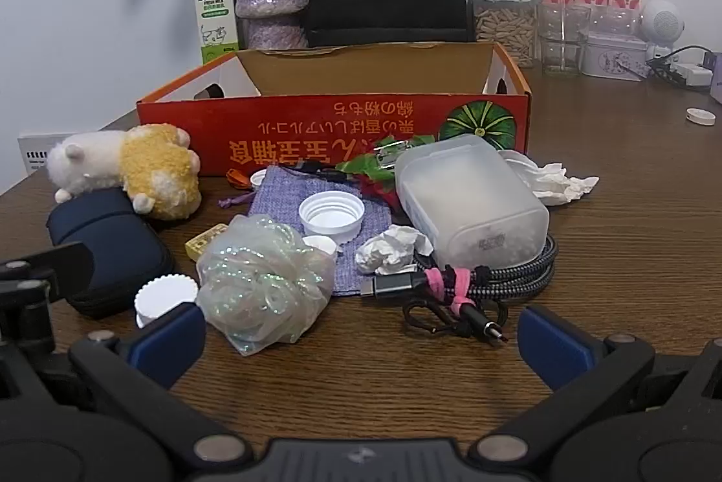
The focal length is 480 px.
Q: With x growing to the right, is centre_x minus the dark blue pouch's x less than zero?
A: No.
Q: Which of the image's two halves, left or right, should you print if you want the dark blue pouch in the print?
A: Left.
